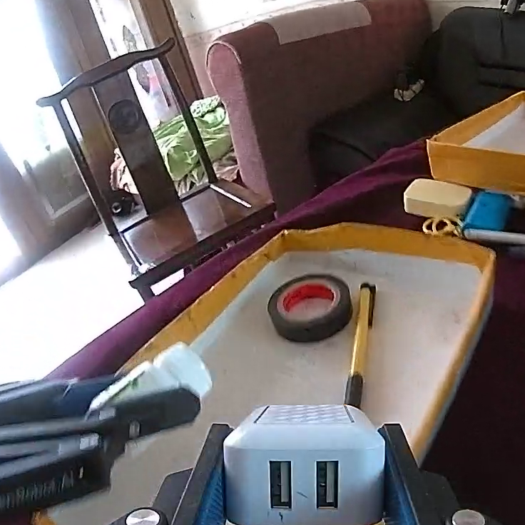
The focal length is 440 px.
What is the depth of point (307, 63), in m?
1.205
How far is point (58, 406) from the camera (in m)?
0.189
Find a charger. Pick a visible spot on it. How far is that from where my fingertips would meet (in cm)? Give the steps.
Where the fingertips would meet: pixel (302, 448), depth: about 12.9 cm
Charger: pixel (302, 473), depth: about 9.9 cm
Ahead = object depth - fingertip depth = 9.9 - 12.9 = -3.0 cm
Right of the fingertips: about 0.0 cm
Down from the fingertips: about -0.2 cm
Total distance = sqrt(ahead^2 + right^2 + down^2) = sqrt((-3.0)^2 + 0.0^2 + (-0.2)^2) = 3.0 cm
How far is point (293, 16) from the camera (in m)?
1.138
